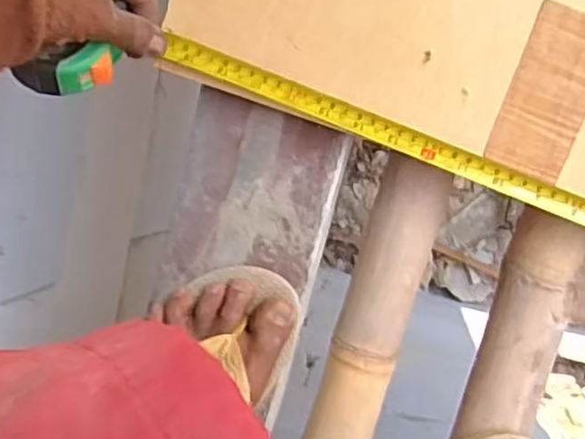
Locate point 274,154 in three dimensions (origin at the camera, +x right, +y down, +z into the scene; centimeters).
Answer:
(-1.2, -4.7, 50.6)

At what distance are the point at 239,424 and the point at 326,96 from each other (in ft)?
1.216

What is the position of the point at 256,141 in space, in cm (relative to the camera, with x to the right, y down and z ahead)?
(-2.5, -5.7, 50.7)

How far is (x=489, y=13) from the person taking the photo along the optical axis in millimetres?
438

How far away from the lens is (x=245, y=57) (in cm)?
48.6

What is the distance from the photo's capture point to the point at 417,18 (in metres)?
0.451

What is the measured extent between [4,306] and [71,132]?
0.662 feet

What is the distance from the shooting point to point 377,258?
1.661 ft

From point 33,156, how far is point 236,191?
1.024 feet

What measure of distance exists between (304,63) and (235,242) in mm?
138

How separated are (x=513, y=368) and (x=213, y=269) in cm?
23.0

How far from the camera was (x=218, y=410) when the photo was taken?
12.3cm

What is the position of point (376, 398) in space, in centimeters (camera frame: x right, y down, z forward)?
(6.4, 13.4, 51.8)

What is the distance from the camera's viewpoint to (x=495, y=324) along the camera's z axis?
0.505 m

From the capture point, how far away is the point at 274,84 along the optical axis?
0.477 metres

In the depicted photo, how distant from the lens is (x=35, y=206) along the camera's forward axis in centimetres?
75.5

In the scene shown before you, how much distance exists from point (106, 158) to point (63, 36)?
0.422 meters

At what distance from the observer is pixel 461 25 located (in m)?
0.444
